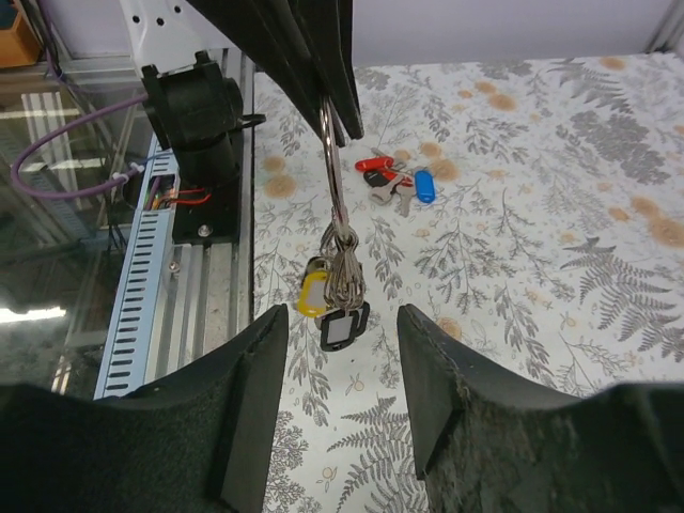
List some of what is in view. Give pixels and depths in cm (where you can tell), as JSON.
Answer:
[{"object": "black tag", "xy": [344, 326], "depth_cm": 24.3}, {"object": "yellow tag", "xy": [311, 289]}, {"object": "red key", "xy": [374, 164], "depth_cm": 51.4}]

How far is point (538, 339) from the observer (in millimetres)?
391

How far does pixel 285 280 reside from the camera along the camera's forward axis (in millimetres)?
423

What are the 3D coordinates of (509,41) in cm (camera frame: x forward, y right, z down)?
(72.1, 28.5, -38.4)

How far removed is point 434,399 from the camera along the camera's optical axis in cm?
9.2

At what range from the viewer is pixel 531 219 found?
477 mm

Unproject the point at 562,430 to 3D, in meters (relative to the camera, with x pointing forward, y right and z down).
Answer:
(0.044, 0.023, 0.018)

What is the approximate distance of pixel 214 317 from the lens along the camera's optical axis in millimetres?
398

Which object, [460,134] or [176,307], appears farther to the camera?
[460,134]

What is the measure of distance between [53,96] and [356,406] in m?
0.62

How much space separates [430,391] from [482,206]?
0.42 m

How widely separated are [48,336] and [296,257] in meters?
0.24

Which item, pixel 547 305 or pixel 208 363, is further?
pixel 547 305

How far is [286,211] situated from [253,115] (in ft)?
0.41

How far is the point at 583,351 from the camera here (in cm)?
38.5

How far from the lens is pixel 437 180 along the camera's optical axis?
0.51 metres

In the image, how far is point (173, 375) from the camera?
0.281 feet

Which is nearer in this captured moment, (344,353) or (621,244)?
(344,353)
